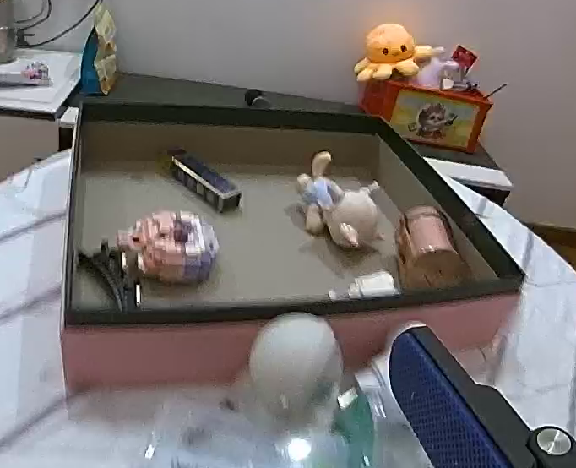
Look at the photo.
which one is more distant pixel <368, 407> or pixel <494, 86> Pixel <494, 86>
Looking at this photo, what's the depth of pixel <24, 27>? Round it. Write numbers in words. One hundred twenty-eight centimetres
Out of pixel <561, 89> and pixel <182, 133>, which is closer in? Pixel <182, 133>
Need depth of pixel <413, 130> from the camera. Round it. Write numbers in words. One hundred thirty-eight centimetres
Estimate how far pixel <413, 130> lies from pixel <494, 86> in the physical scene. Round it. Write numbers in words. Forty-two centimetres
